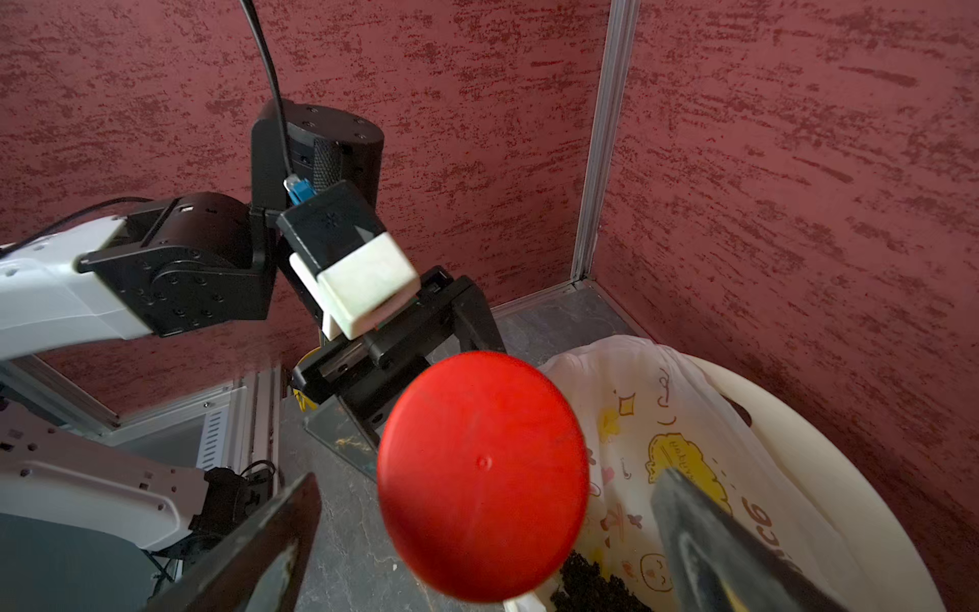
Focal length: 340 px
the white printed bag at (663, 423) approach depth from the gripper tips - 18.7 centimeters
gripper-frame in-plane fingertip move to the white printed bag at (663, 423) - Right by 17.3 centimeters / down by 16.1 centimeters
